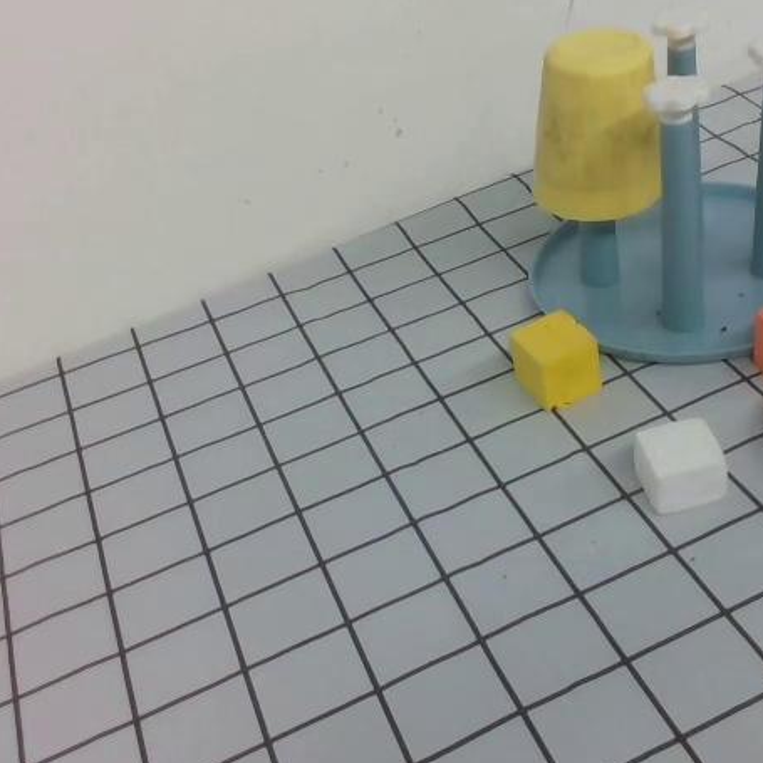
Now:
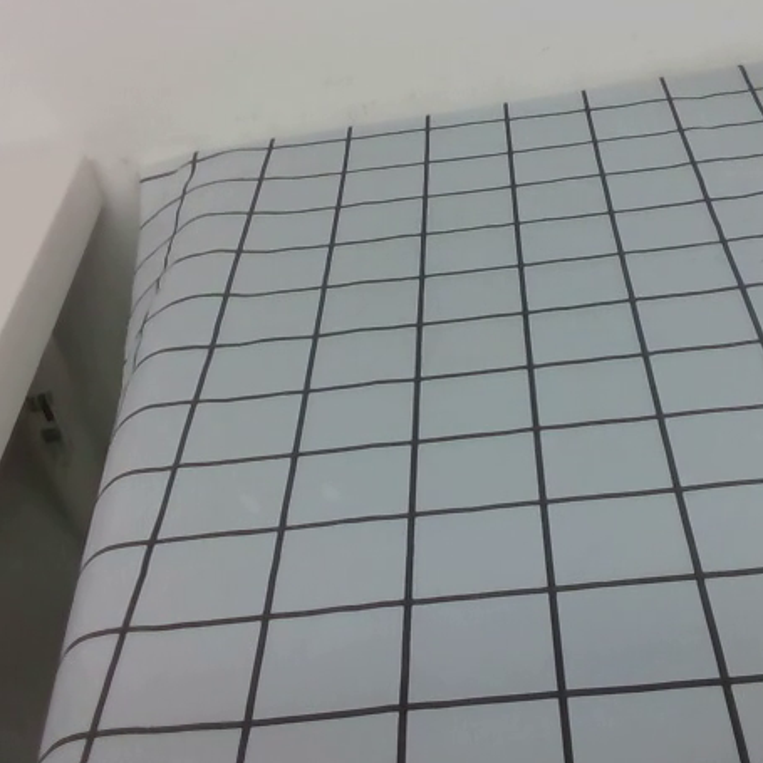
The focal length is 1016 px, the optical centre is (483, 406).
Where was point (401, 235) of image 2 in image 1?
[67, 498]
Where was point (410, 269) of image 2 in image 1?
[85, 534]
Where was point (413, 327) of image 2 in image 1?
[104, 597]
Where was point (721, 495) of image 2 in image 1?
[413, 683]
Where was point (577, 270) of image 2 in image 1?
[243, 494]
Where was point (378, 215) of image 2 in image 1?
[36, 482]
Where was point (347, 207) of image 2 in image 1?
[3, 480]
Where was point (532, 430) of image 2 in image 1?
[242, 671]
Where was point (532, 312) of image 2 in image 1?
[212, 549]
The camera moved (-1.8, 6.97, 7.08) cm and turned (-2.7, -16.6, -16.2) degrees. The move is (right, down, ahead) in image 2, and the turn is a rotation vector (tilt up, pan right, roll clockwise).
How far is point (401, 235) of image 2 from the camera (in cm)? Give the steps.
In image 1: (67, 498)
Lens distortion: small
With the camera's turn undone = (67, 498) rotated by (2.7, 16.6, 16.2) degrees = (377, 374)
Disparity in y = 374 - 235 = 139 px
Pixels from centre = 374 - 406 = -32 px
Depth = (focal length * move down - pixels from centre * move ahead) / disparity = (1016 * 6.97 - (-32) * 7.08) / 139 = (7081.52 - (-226.56)) / 139 = 7308.08 / 139 = 52.6 cm
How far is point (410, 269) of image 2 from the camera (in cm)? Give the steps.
In image 1: (85, 534)
Lens distortion: small
With the camera's turn undone = (85, 534) rotated by (2.7, 16.6, 16.2) degrees = (383, 411)
Disparity in y = 411 - 269 = 142 px
Pixels from centre = 411 - 406 = 5 px
Depth = (focal length * move down - pixels from centre * move ahead) / disparity = (1016 * 6.97 - 5 * 7.08) / 142 = (7081.52 - 35.4) / 142 = 7046.12 / 142 = 49.6 cm
